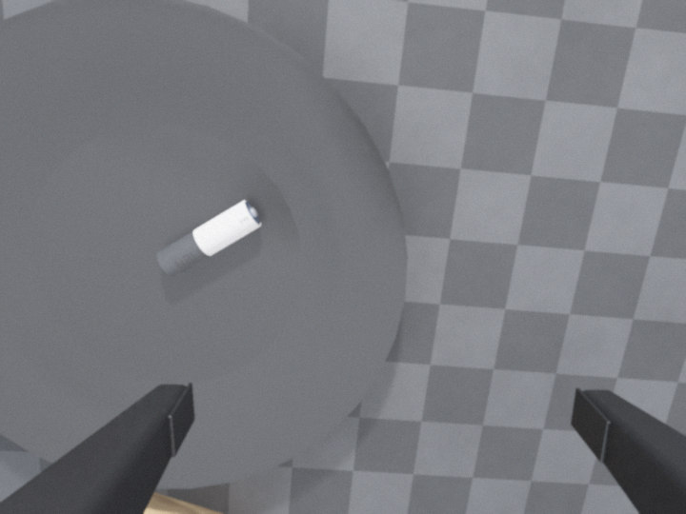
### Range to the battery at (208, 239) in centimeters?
22 cm.

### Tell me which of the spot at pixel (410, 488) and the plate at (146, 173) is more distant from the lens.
The spot at pixel (410, 488).

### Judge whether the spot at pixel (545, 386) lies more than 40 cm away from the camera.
No.

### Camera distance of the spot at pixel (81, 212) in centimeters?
23 cm.

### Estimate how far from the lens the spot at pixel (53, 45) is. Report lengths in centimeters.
20 cm.

